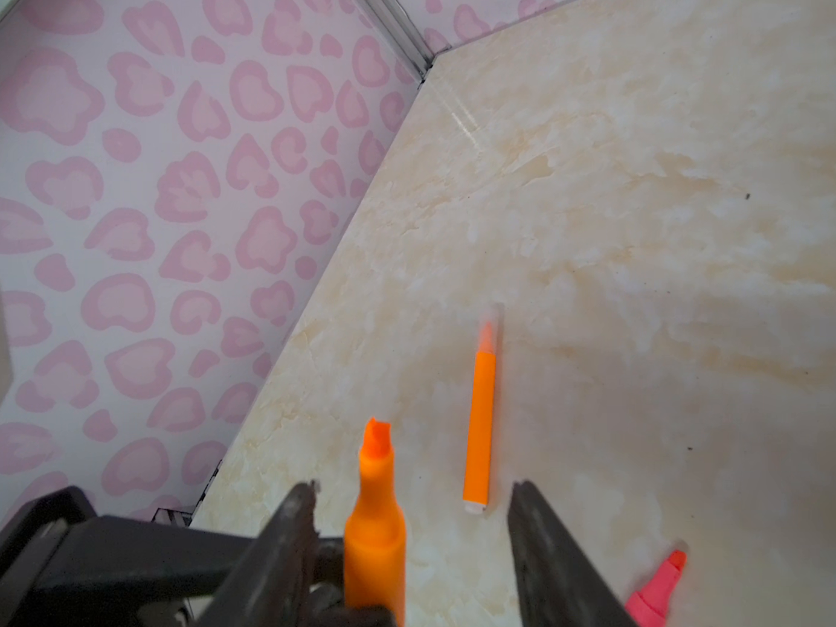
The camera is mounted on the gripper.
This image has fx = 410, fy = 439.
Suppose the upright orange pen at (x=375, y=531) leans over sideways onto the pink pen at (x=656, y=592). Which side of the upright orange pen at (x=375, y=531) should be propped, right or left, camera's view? right
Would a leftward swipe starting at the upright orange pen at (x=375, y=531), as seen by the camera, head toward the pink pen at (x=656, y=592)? no
